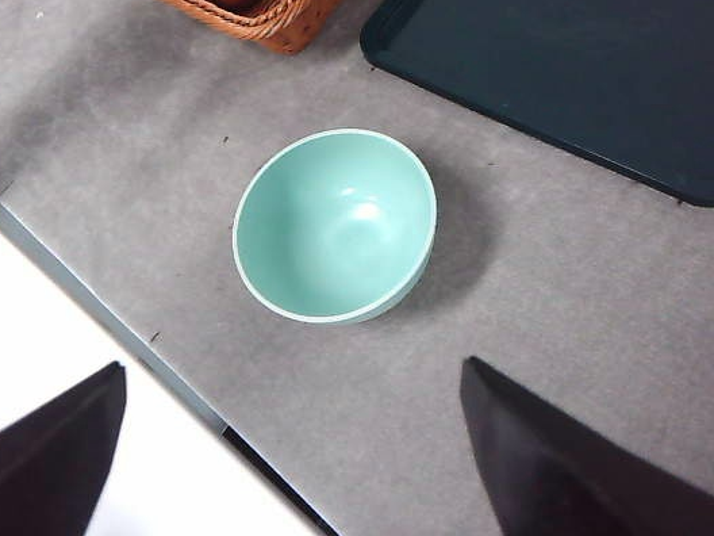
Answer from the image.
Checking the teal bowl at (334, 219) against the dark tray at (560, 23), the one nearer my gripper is the teal bowl.
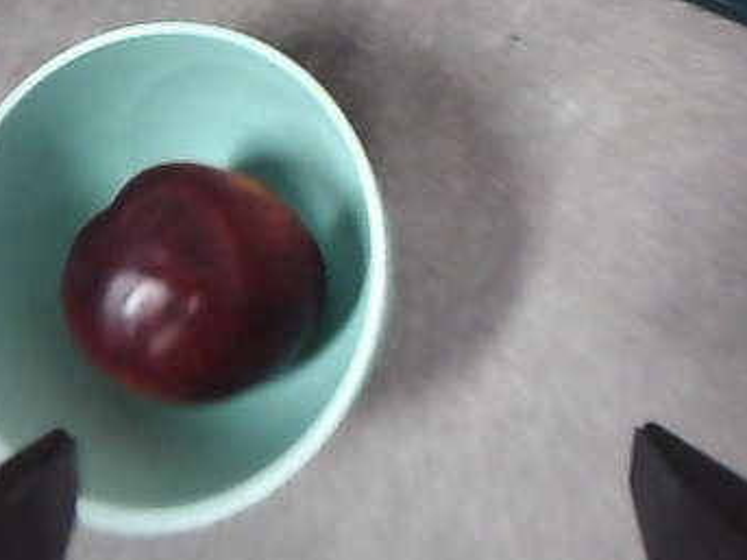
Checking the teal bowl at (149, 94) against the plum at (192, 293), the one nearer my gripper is the plum.
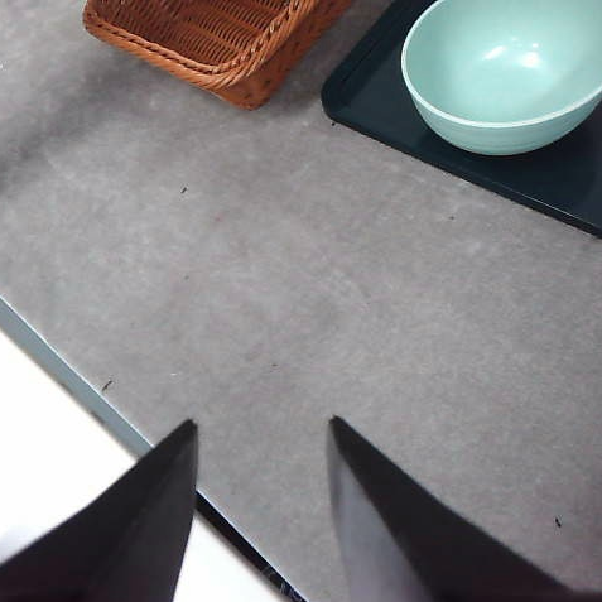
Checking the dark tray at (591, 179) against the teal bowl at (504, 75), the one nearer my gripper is the dark tray.
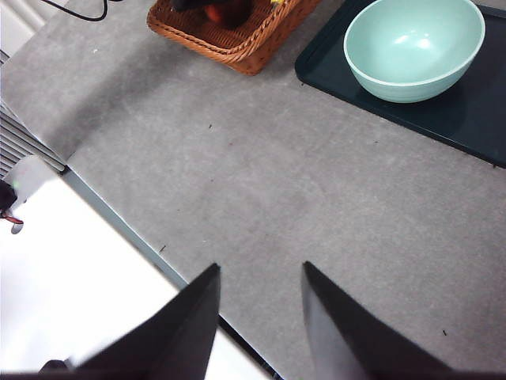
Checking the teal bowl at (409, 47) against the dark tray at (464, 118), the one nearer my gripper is the dark tray.
